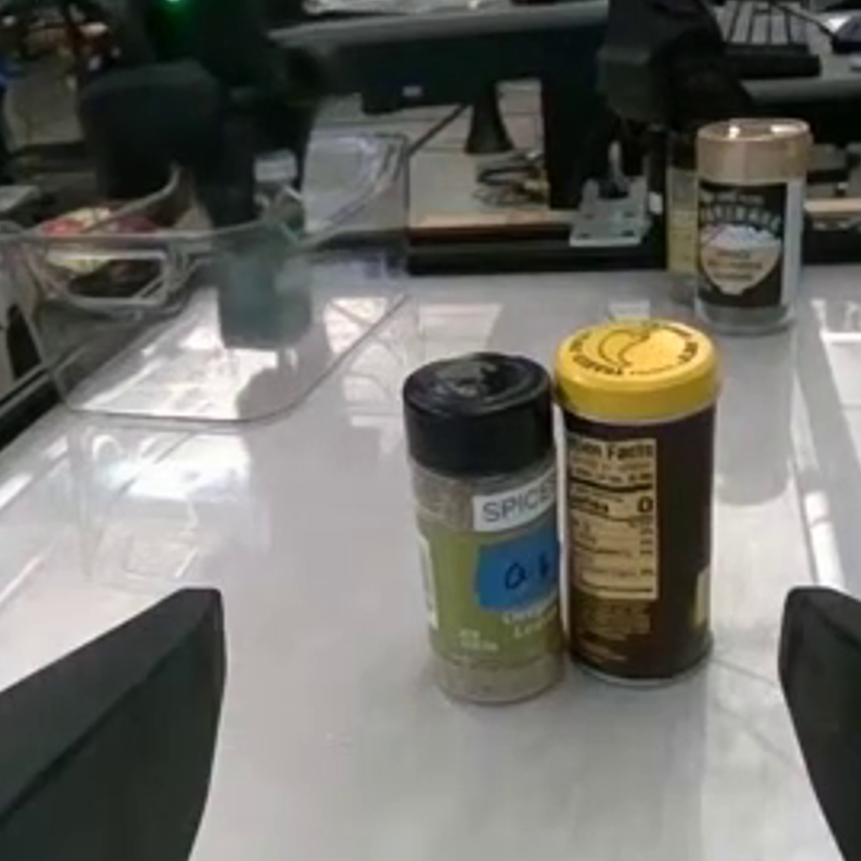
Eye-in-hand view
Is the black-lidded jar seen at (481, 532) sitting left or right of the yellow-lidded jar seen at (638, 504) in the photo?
Left

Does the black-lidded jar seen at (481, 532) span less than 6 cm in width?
Yes

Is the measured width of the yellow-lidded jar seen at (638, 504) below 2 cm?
No

